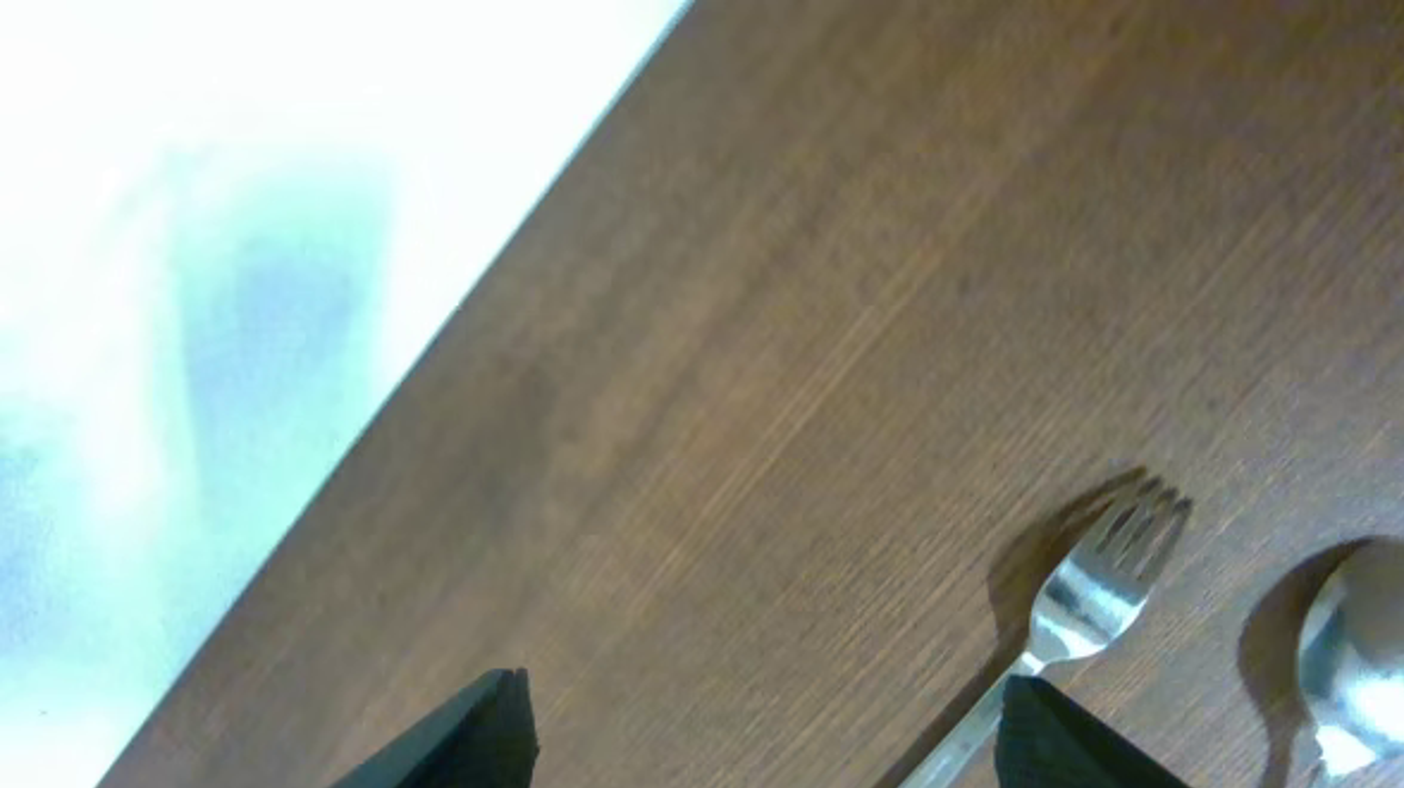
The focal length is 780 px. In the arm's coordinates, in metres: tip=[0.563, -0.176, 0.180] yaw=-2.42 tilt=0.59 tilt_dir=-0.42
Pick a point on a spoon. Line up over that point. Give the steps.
Spoon: pixel (1381, 633)
Going straight down, the gripper lands at: (898, 579)
Error right in the picture ≈ 0.141 m
Error up in the picture ≈ -0.011 m
Picture right, in the arm's axes = (cos(yaw), sin(yaw)) = (cos(-2.42), sin(-2.42)) = (-0.751, -0.661)
Picture up, in the arm's axes = (-sin(yaw), cos(yaw)) = (0.661, -0.751)
Move = error right * picture right + error up * picture up = 0.141 * (-0.751, -0.661) + (-0.011) * (0.661, -0.751) = (-0.113, -0.085) m
Goal = tip + move = (0.563, -0.176) + (-0.113, -0.085) = (0.450, -0.261) m
Distance to move = sqrt((-0.113)^2 + (-0.085)^2) = 0.141 m
Already lined up (within 0.02 m)? 0.141 >= 0.02, so no
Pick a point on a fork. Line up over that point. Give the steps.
Fork: pixel (1090, 600)
Going straight down, the gripper lands at: (898, 579)
Error right in the picture ≈ 0.061 m
Error up in the picture ≈ -0.005 m
Picture right, in the arm's axes = (cos(yaw), sin(yaw)) = (cos(-2.42), sin(-2.42)) = (-0.751, -0.661)
Picture up, in the arm's axes = (-sin(yaw), cos(yaw)) = (0.661, -0.751)
Move = error right * picture right + error up * picture up = 0.061 * (-0.751, -0.661) + (-0.005) * (0.661, -0.751) = (-0.049, -0.037) m
Goal = tip + move = (0.563, -0.176) + (-0.049, -0.037) = (0.514, -0.213) m
Distance to move = sqrt((-0.049)^2 + (-0.037)^2) = 0.061 m
Already lined up (within 0.02 m)? 0.061 >= 0.02, so no
